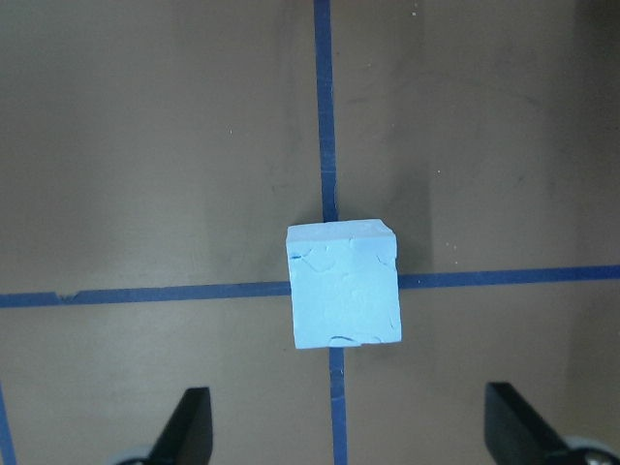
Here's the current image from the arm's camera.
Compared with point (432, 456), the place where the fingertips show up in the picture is higher.
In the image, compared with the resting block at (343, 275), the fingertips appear lower.
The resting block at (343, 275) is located 0.091 metres from the end effector's fingertips.
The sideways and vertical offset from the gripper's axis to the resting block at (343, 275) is 0.004 metres right and 0.026 metres up.
